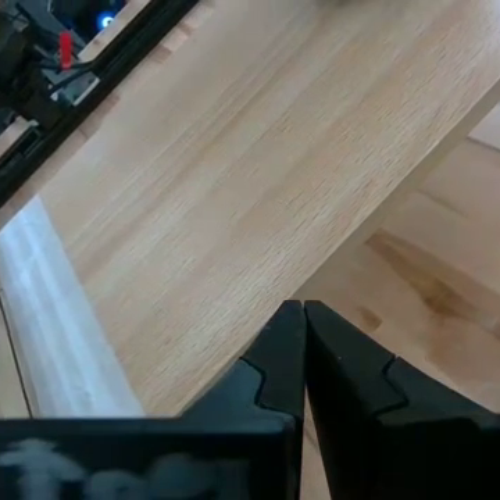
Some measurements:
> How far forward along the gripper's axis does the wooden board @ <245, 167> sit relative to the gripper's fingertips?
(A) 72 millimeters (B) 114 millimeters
B
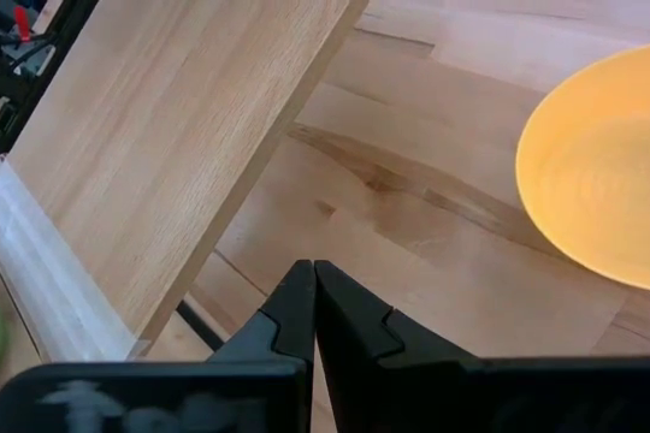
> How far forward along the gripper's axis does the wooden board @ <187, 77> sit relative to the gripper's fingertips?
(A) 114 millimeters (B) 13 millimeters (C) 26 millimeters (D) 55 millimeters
A
